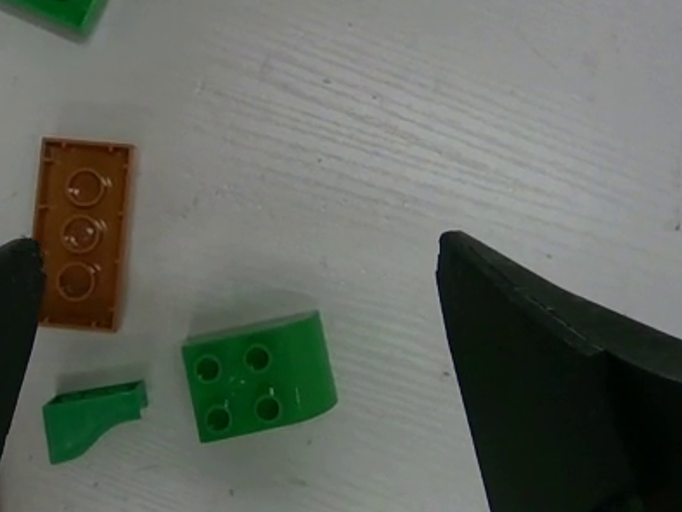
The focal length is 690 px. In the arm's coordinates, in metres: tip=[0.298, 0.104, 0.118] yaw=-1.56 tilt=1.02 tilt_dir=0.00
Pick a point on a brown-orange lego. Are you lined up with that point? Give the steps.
Brown-orange lego: pixel (80, 225)
Where the gripper would land if lowered straight down: (247, 255)
Offset right in the image ≈ -0.057 m
Offset up in the image ≈ 0.011 m
Image right, in the arm's axes = (cos(yaw), sin(yaw)) = (cos(-1.56), sin(-1.56)) = (0.011, -1.000)
Image up, in the arm's axes = (-sin(yaw), cos(yaw)) = (1.000, 0.011)
Move = offset right × image right + offset up × image up = -0.057 × (0.011, -1.000) + 0.011 × (1.000, 0.011) = (0.010, 0.057) m
Goal = tip + move = (0.298, 0.104) + (0.010, 0.057) = (0.308, 0.161) m
Distance to move = √(0.010² + 0.057²) = 0.058 m
Lined up (within 0.02 m)? 0.058 ≥ 0.02, so no
